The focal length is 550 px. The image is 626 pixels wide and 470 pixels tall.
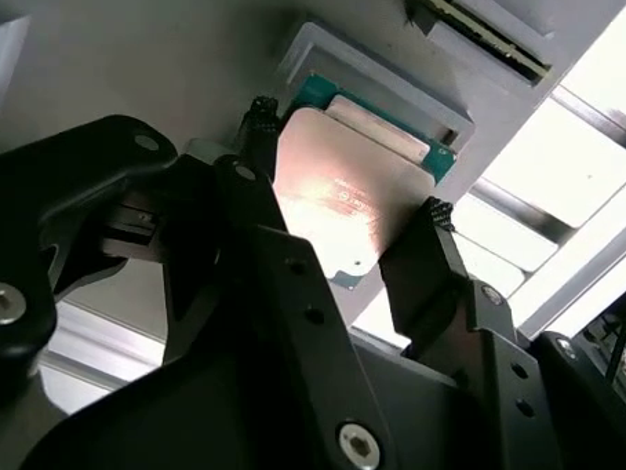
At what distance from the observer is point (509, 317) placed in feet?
0.382

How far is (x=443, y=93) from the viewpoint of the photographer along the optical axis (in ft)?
0.528

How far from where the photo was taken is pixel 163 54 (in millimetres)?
156

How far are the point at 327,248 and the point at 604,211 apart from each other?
10.8 centimetres

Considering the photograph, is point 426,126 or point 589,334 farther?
point 589,334

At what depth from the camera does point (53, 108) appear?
16.5 centimetres

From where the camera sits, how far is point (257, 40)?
15.4cm

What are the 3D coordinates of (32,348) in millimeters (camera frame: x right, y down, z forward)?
(-32, 13, 62)

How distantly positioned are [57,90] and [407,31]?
0.105 meters

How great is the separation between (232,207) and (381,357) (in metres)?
0.036

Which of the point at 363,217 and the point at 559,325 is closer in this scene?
the point at 363,217

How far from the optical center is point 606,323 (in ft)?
4.245

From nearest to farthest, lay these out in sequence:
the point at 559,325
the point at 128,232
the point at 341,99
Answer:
the point at 128,232, the point at 341,99, the point at 559,325

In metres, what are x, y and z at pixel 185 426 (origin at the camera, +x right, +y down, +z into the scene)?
(-0.015, 0.022, 0.064)

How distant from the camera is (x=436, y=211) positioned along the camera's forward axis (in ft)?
0.472

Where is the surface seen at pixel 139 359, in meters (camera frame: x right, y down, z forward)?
(-0.074, 0.053, 0.234)

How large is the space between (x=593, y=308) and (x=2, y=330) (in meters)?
0.214

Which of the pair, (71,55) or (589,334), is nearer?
(71,55)

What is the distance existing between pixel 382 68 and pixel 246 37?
0.040 meters

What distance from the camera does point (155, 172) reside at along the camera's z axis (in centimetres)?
10.1

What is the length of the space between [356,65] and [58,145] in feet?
0.274

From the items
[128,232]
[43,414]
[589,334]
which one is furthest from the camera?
[589,334]

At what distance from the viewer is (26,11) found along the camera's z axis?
14.9 centimetres
